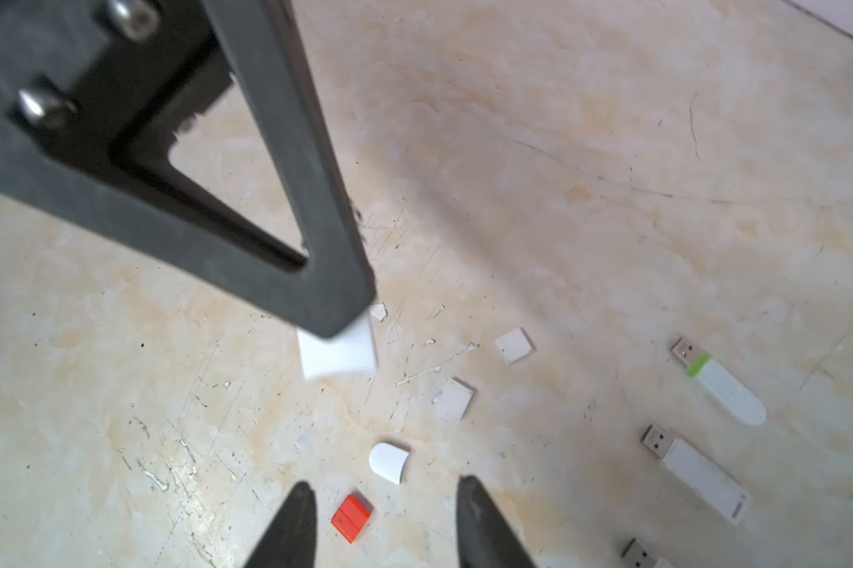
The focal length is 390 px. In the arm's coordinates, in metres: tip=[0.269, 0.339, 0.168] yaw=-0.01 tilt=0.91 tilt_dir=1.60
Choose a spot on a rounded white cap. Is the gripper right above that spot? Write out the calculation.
Rounded white cap: at (389, 463)
Where the gripper would land: (399, 488)
Offset right in the picture ≈ -0.006 m
Offset up in the picture ≈ 0.012 m
Picture right, in the arm's axes = (cos(yaw), sin(yaw)) = (cos(-0.01), sin(-0.01)) = (1.000, -0.010)
Picture up, in the arm's axes = (-sin(yaw), cos(yaw)) = (0.010, 1.000)
Move = offset right × picture right + offset up × picture up = -0.006 × (1.000, -0.010) + 0.012 × (0.010, 1.000) = (-0.006, 0.012) m
New position = tip + move = (0.269, 0.339) + (-0.006, 0.012) = (0.263, 0.351) m
Distance to move = √((-0.006)² + 0.012²) = 0.013 m
Lined up (within 0.02 m)? 0.013 < 0.02, so yes
